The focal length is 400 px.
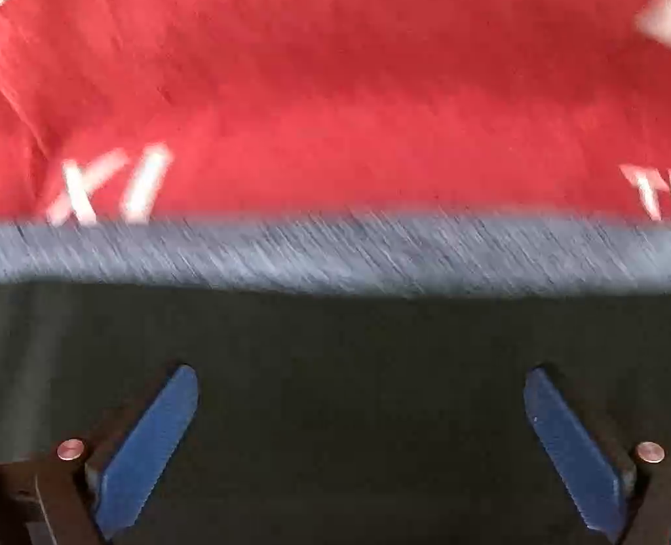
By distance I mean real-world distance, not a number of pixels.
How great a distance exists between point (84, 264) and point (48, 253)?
34 millimetres

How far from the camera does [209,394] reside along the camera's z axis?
0.473ft

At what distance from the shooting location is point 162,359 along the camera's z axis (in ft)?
0.491

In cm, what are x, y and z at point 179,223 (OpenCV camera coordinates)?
(-7.2, -2.1, 17.4)

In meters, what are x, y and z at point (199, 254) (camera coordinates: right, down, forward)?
(-0.057, -0.007, 0.164)

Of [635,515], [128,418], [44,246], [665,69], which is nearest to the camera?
[635,515]

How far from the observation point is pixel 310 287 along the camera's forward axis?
6.12 inches

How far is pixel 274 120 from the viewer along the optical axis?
0.186 meters

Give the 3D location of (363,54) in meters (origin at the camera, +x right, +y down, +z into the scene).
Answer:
(0.011, -0.091, 0.151)

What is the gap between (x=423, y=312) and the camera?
0.145 meters

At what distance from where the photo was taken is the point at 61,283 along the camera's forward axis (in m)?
0.169

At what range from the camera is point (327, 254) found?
0.157 meters

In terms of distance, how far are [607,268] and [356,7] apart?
14.7 cm

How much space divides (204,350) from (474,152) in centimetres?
14.5

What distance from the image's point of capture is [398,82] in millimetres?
166

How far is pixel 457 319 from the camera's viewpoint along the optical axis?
14.3cm

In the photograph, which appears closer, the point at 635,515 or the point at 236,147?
the point at 635,515

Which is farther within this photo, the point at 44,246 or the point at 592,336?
the point at 44,246

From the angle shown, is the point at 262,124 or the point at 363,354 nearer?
the point at 363,354

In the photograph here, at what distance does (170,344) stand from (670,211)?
242 millimetres

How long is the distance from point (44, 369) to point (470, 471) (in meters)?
0.192

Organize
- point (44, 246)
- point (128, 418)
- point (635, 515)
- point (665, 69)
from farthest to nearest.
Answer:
point (44, 246) → point (665, 69) → point (128, 418) → point (635, 515)

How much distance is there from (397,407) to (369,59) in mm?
138
